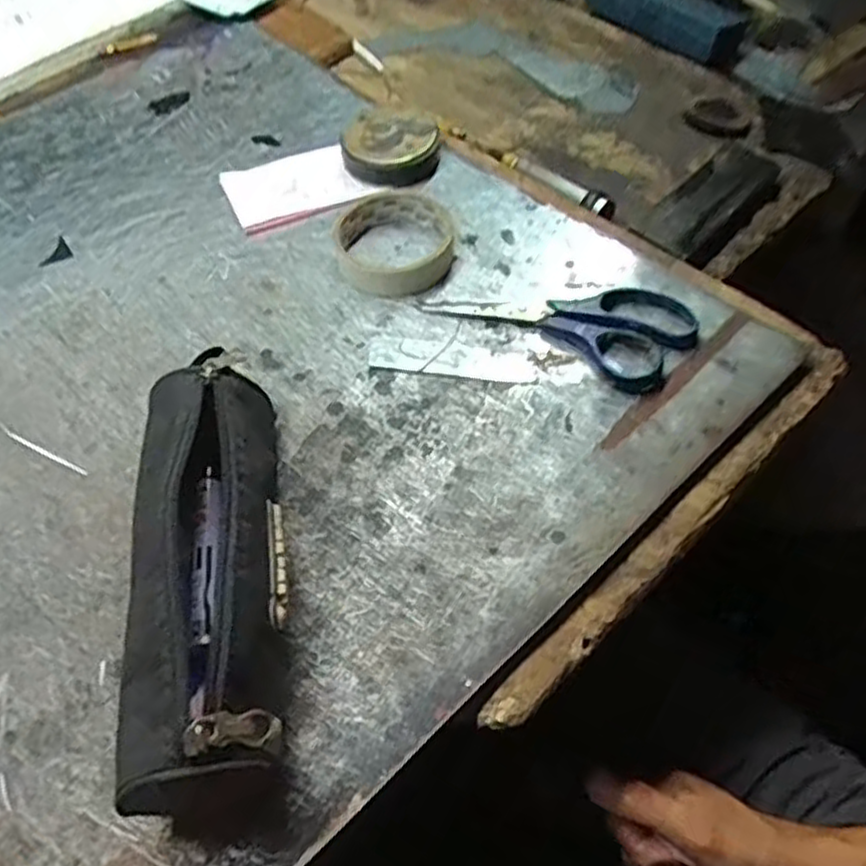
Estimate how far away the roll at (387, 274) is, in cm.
53.7
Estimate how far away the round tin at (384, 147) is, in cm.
59.8
